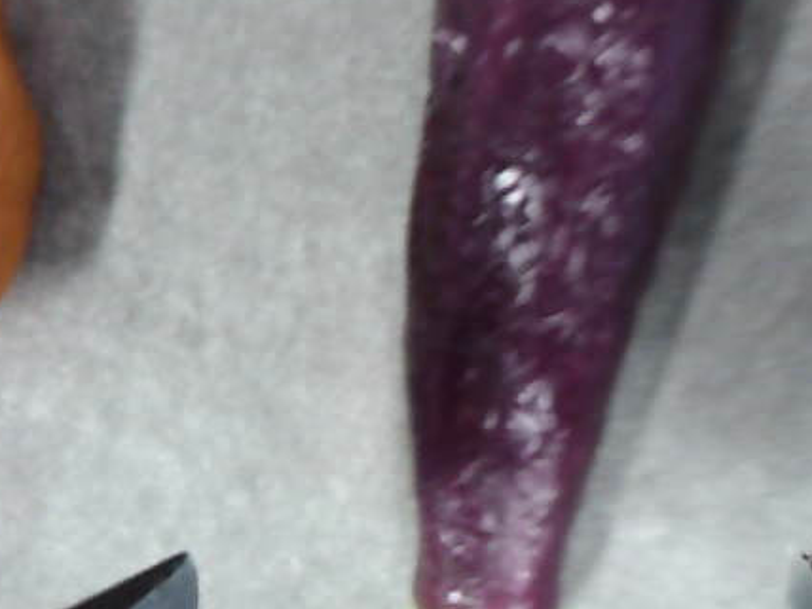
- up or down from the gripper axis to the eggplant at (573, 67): up
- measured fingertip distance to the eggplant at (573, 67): 7.5 cm
